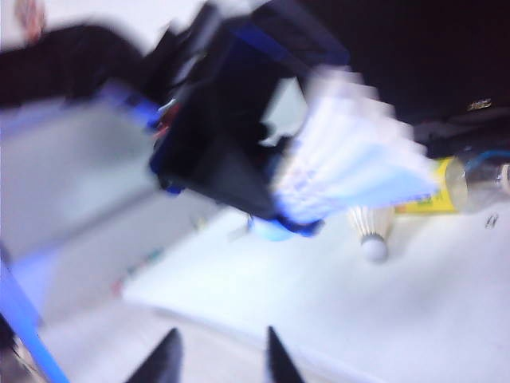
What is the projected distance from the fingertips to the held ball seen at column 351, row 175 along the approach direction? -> 2.5 inches
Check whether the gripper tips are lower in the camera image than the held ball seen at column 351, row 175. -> Yep
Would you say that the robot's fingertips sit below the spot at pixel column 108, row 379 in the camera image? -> Nope
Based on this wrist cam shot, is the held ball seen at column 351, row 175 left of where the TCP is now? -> Nope
